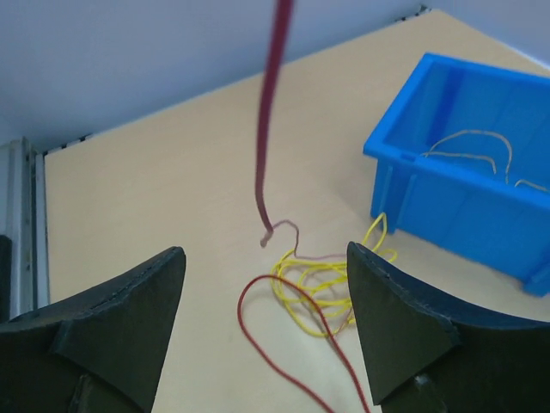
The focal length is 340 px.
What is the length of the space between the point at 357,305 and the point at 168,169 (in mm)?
374

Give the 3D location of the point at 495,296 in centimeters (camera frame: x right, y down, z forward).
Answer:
(19.8, 7.9, 30.4)

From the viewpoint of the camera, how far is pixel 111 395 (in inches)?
3.28

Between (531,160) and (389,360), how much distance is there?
36.3 cm

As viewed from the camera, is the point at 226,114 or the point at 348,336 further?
the point at 226,114

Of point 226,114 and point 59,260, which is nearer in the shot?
point 59,260

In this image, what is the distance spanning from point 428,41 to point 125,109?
50.5 cm

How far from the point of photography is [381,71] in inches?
20.36

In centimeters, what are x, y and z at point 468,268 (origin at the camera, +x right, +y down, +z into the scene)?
(18.4, 5.7, 32.2)

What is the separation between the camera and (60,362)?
0.064 meters

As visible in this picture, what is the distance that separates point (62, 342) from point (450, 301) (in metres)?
0.087

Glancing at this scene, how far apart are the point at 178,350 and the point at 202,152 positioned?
0.256 m

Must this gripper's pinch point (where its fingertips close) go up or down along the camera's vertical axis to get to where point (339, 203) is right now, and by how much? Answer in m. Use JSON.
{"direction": "up", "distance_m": 0.025}

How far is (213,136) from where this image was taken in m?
0.478

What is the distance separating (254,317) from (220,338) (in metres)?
0.036

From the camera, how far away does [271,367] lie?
0.292m

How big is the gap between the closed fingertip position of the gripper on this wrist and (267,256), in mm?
209

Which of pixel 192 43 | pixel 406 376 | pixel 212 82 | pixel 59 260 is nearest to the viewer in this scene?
pixel 406 376

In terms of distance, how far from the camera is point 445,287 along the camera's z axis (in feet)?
1.030

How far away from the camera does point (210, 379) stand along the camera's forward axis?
0.959 ft

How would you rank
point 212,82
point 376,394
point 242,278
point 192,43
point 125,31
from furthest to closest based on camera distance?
point 212,82 → point 192,43 → point 125,31 → point 242,278 → point 376,394

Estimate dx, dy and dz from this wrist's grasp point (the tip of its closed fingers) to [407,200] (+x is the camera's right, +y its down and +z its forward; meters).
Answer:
(0.119, -0.027, 0.146)

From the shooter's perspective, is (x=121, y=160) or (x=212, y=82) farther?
(x=212, y=82)

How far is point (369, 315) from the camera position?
115mm

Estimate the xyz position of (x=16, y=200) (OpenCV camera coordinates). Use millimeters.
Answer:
(-336, -11, 434)

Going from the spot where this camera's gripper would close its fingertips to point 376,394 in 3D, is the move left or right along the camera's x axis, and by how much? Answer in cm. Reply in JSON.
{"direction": "right", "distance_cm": 3.7}

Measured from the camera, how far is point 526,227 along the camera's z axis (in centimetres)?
25.4
